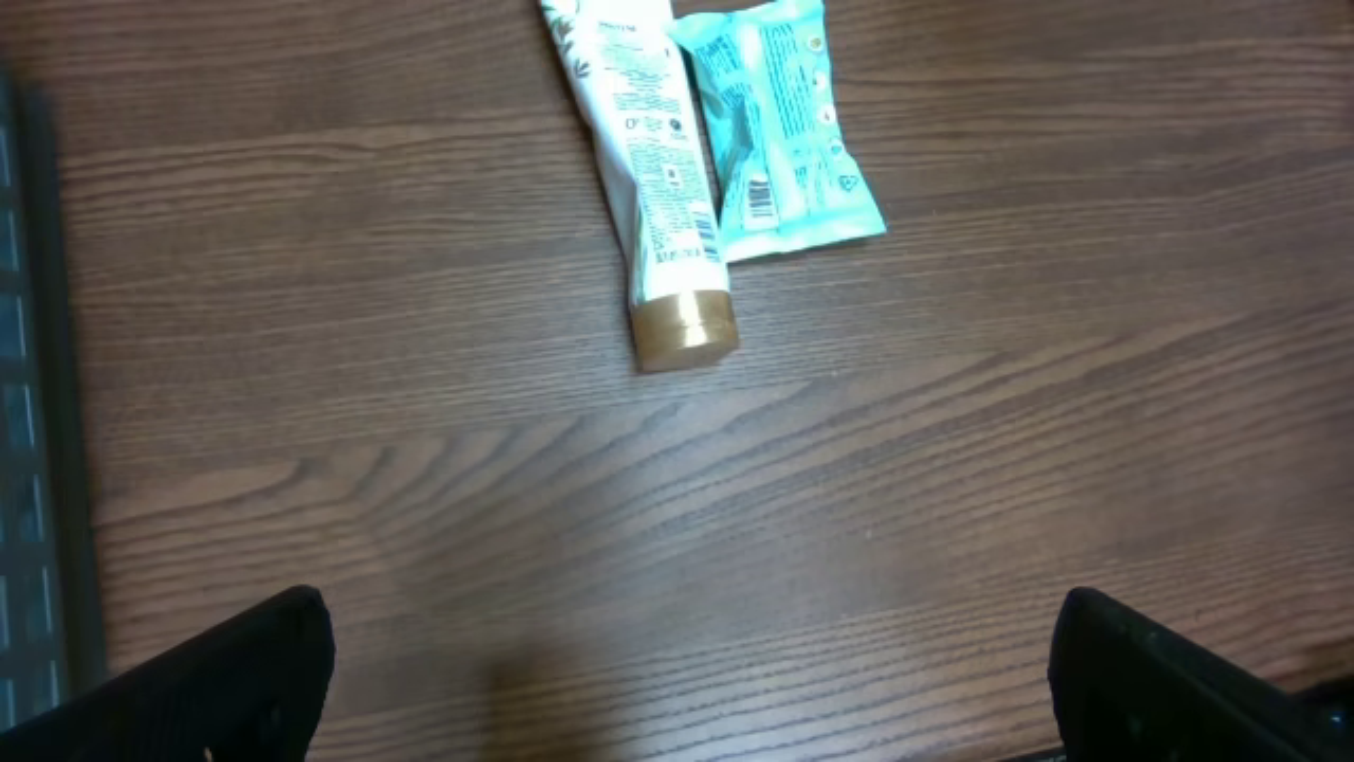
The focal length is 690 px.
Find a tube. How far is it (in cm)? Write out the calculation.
Location: (618, 51)
Endpoints: (606, 187), (702, 161)
Apparent size = √((702 - 606)² + (187 - 161)²) = 99 px
True size ≈ 4.8 cm
Depth = focal length × true size / apparent size = 690 × 4.8 / 99 = 33.5 cm
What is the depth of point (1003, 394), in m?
0.366
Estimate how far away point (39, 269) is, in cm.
30.6
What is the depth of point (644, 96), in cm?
32.4
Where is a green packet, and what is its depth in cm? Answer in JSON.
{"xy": [800, 204], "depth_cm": 34.1}
